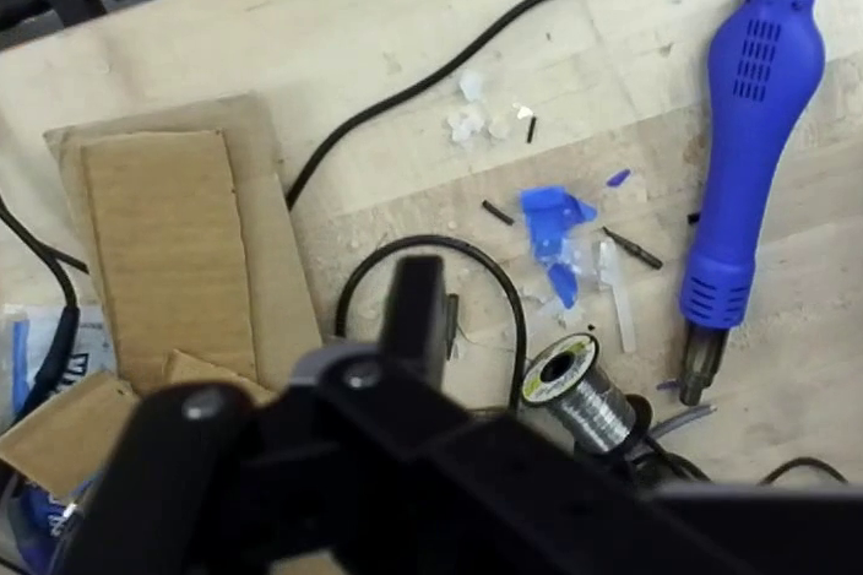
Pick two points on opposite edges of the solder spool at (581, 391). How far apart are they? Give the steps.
True size ≈ 7.3 cm
Endpoints: (542, 352), (634, 445)
Size in the image = √((634 − 542)² + (445 − 352)²) = 131 px
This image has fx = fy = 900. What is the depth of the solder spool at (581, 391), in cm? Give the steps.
Depth = focal length × true size ÷ size in the image = 900 × 7.3 ÷ 131 = 50.2 cm
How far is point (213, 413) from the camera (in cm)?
10.5
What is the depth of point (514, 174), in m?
0.488
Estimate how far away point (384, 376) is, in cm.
11.5
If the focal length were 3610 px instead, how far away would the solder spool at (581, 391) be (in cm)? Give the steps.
Depth = focal length × true size ÷ size in the image = 3610 × 7.3 ÷ 131 = 201.2 cm
